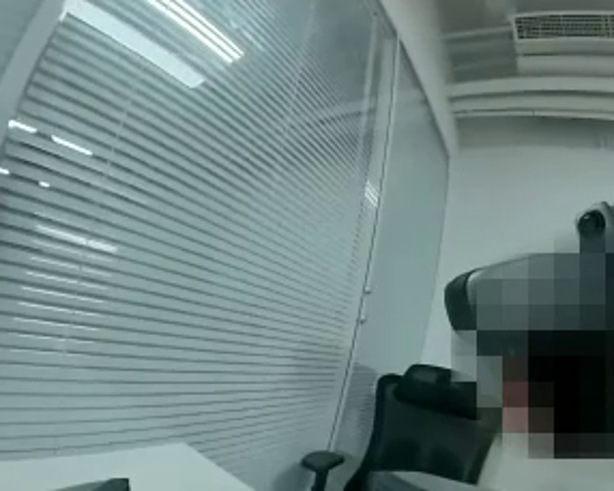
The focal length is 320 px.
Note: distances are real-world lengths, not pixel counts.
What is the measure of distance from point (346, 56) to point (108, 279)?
103.9cm

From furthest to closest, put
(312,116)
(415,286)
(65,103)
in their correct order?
(415,286) → (312,116) → (65,103)

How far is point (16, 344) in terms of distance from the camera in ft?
1.026

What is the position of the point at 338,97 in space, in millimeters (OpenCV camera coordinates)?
(103, -465, 1027)

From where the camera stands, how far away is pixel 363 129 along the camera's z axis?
1169 mm

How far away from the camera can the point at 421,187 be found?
1.722 metres

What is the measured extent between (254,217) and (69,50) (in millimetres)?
463

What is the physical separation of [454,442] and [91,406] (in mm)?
1200

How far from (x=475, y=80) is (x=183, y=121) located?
2618 millimetres

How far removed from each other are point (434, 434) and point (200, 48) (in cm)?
136.8

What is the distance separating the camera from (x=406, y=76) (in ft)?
5.158

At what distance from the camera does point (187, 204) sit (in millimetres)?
570

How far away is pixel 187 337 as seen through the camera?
1.829 ft

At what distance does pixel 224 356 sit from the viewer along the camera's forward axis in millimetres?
632

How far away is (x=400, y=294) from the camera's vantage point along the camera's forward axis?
59.19 inches

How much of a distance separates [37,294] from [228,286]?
36.5 cm

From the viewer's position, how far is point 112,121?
1.479 ft

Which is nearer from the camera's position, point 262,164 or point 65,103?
point 65,103

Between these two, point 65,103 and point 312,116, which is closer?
point 65,103

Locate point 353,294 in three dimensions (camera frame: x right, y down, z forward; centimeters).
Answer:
(16.0, 16.5, 110.9)

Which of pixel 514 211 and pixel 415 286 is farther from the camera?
pixel 514 211

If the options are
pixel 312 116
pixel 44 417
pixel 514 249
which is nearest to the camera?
pixel 44 417

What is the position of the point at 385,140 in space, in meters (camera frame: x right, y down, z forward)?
(0.305, -0.411, 1.288)
